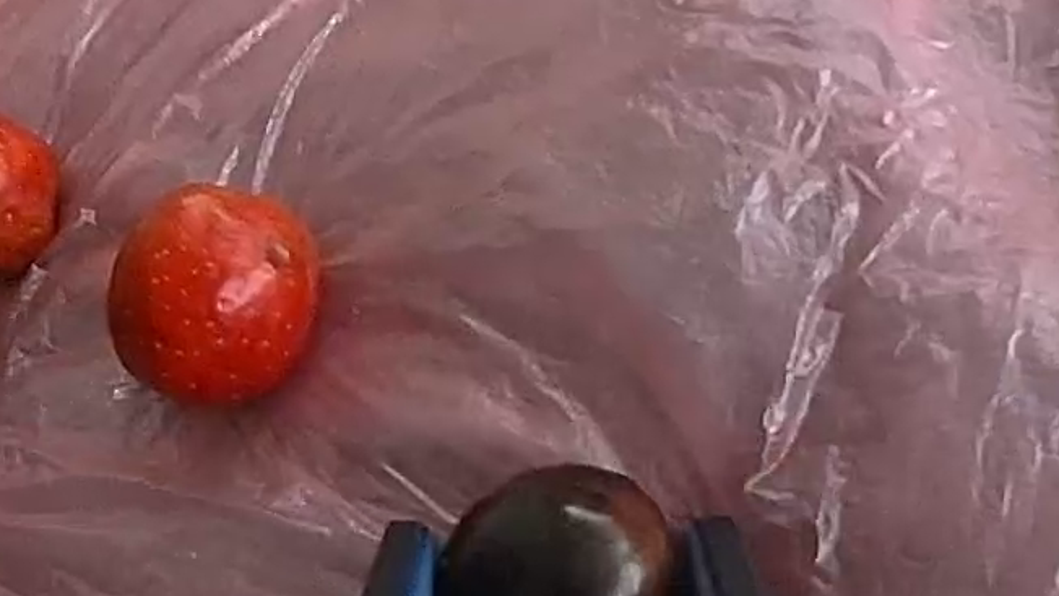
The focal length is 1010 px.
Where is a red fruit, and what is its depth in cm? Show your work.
Position in the image: (213, 281)
Edge pixels: (192, 401), (234, 191)
Size in the image = √((234 − 192)² + (401 − 191)²) = 214 px
Actual size ≈ 3.0 cm
Depth = focal length × actual size ÷ size in the image = 1010 × 3.0 ÷ 214 = 14.2 cm
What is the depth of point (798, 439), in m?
0.12
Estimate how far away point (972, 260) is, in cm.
12.3
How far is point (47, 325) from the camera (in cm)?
16.0
